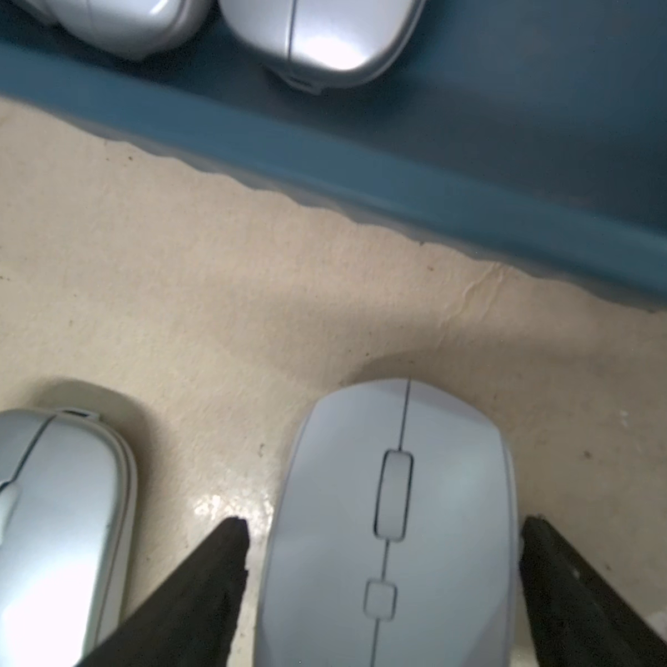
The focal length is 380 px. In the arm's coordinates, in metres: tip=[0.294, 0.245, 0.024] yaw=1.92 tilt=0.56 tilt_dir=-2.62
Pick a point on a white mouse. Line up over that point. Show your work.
White mouse: pixel (388, 580)
Going straight down, the gripper lands at: (387, 544)
Offset right in the image ~ 0.002 m
Offset up in the image ~ -0.001 m
Image right, in the arm's axes = (cos(yaw), sin(yaw)) = (cos(1.92), sin(1.92)) = (-0.342, 0.940)
Image up, in the arm's axes = (-sin(yaw), cos(yaw)) = (-0.940, -0.342)
Move = offset right * image right + offset up * image up = 0.002 * (-0.342, 0.940) + (-0.001) * (-0.940, -0.342) = (0.000, 0.002) m
Goal = tip + move = (0.294, 0.245) + (0.000, 0.002) = (0.294, 0.247) m
Distance to move = sqrt(0.000**2 + 0.002**2) = 0.002 m
Lined up before moving (within 0.02 m)? 0.002 < 0.02, so yes
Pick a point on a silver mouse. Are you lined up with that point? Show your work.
Silver mouse: pixel (18, 561)
Going straight down, the gripper lands at: (387, 544)
Offset right in the image ~ -0.096 m
Offset up in the image ~ -0.006 m
Image right, in the arm's axes = (cos(yaw), sin(yaw)) = (cos(1.92), sin(1.92)) = (-0.342, 0.940)
Image up, in the arm's axes = (-sin(yaw), cos(yaw)) = (-0.940, -0.342)
Move = offset right * image right + offset up * image up = -0.096 * (-0.342, 0.940) + (-0.006) * (-0.940, -0.342) = (0.038, -0.088) m
Goal = tip + move = (0.294, 0.245) + (0.038, -0.088) = (0.332, 0.157) m
Distance to move = sqrt(0.038**2 + (-0.088)**2) = 0.096 m
Lined up (within 0.02 m)? 0.096 >= 0.02, so no
